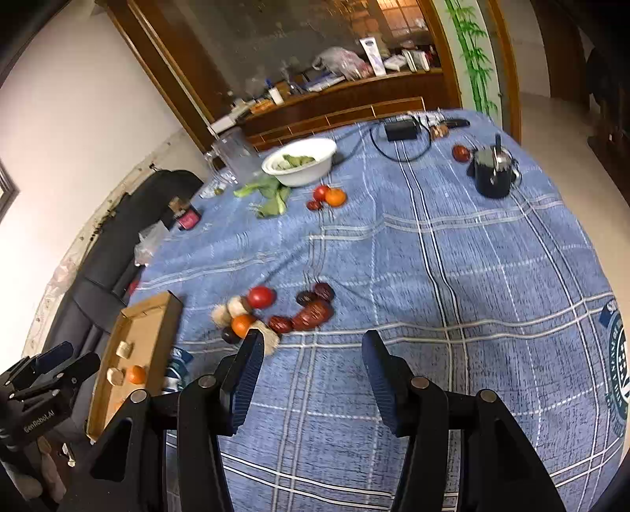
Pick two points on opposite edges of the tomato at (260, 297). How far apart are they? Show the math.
Real span ≈ 3.6 cm
Endpoints: (247, 297), (275, 297)
Span in the image = 275 − 247 = 28 px
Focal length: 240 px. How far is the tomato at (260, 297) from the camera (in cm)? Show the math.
Depth = focal length × real span / span in the image = 240 × 3.6 / 28 = 30.9 cm
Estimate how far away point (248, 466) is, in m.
0.182
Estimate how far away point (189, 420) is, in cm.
5.4
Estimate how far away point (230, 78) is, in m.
1.019
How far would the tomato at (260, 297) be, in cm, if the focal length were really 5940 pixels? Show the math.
Depth = focal length × real span / span in the image = 5940 × 3.6 / 28 = 763.7 cm
